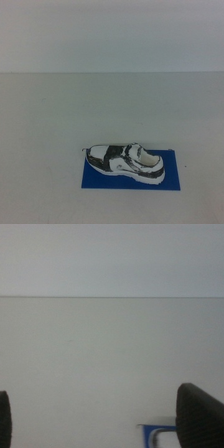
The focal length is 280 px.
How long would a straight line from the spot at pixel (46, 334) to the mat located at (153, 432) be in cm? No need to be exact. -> around 28 centimeters
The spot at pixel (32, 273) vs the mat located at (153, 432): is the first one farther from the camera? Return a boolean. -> true
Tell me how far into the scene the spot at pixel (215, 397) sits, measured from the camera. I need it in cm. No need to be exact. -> around 54 centimeters
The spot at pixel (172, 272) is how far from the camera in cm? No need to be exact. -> around 59 centimeters
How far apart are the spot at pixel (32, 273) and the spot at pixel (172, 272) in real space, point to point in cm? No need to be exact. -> around 29 centimeters
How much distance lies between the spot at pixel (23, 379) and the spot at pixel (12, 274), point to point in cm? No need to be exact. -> around 21 centimeters
